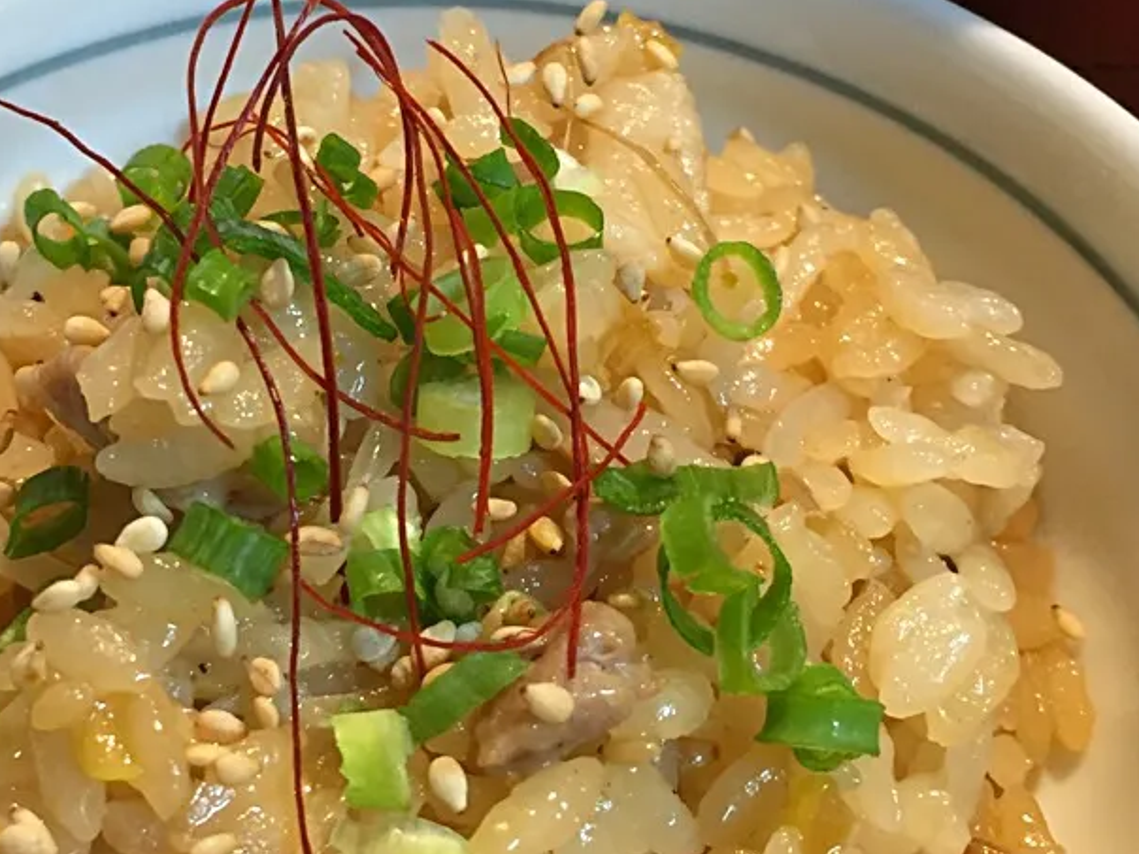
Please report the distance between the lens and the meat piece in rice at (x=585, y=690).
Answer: 0.207 m.
